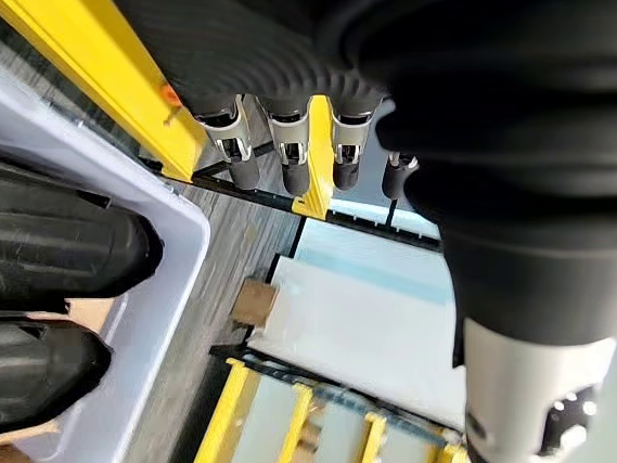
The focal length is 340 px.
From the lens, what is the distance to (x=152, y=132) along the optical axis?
715mm

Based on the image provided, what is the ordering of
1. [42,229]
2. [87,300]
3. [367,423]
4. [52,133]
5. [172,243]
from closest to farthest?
[52,133] < [42,229] < [87,300] < [172,243] < [367,423]

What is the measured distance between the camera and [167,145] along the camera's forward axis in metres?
0.759

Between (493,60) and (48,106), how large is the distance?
1.203ft

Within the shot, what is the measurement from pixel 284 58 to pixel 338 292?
169.8cm

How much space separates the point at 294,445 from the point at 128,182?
4.560 feet

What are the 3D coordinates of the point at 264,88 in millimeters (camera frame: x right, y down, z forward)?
(-12, -37, 94)

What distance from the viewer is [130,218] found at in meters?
0.465

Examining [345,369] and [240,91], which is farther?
[345,369]

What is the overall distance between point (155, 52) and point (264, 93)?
27 millimetres

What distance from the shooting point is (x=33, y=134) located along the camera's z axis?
1.022 ft

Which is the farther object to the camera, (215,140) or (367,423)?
(367,423)

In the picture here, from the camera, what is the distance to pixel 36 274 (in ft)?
1.239

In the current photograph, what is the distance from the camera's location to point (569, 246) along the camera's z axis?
4.7 centimetres

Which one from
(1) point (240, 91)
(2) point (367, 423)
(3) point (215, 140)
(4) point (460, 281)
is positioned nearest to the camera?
(4) point (460, 281)

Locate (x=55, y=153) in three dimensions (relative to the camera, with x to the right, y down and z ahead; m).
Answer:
(-0.241, -0.073, 0.337)

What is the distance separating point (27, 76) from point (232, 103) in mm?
787

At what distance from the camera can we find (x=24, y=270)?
365mm

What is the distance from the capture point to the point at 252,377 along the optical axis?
1.460 m

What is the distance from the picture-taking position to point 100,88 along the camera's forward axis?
602mm

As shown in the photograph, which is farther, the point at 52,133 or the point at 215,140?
the point at 52,133

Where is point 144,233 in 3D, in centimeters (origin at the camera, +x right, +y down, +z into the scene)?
(-23.4, 0.4, 49.3)

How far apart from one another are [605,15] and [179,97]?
102 mm
